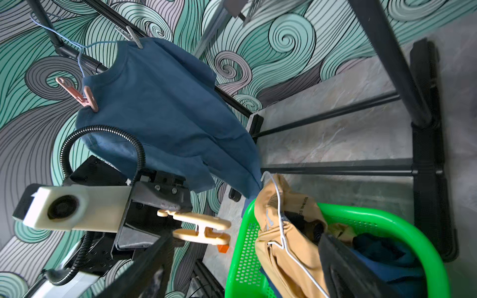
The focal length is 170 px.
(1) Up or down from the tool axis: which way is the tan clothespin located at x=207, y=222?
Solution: Down.
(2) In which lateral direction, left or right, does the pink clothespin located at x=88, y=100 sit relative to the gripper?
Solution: Left.
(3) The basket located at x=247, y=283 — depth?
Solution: 42.8 centimetres.
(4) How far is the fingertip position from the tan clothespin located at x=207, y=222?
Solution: 6.8 centimetres.
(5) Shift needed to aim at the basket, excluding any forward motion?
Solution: 0.9 centimetres right; 39.5 centimetres down.
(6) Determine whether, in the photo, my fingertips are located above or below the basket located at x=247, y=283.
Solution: Above.
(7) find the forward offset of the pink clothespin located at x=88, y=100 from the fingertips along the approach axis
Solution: 25.9 centimetres.
